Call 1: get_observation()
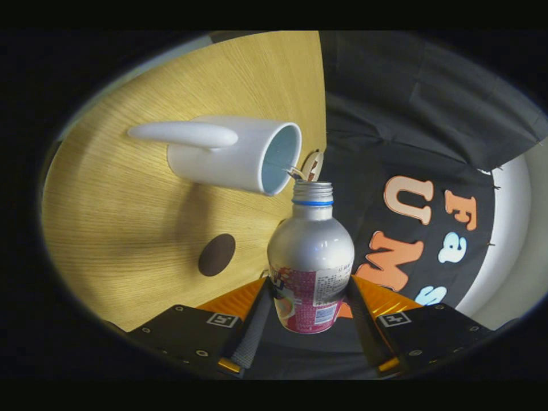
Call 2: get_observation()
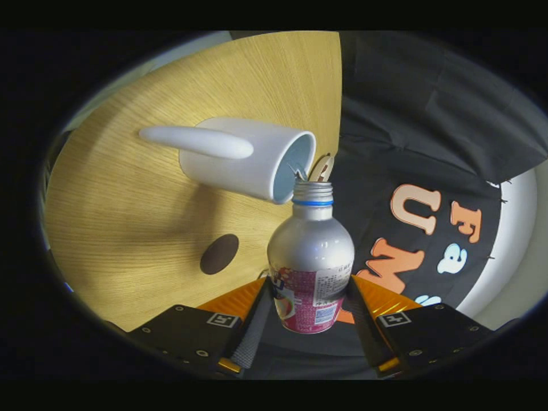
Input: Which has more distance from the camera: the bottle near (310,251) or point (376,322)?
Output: the bottle near (310,251)
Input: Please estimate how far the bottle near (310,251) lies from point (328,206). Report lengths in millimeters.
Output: 33 mm
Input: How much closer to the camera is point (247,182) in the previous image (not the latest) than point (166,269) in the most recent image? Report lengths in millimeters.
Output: 45 mm
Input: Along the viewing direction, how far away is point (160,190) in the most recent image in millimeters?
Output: 119 mm
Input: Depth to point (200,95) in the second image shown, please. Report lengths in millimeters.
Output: 102 mm
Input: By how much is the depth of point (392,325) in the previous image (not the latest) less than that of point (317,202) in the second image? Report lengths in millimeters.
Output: 55 mm
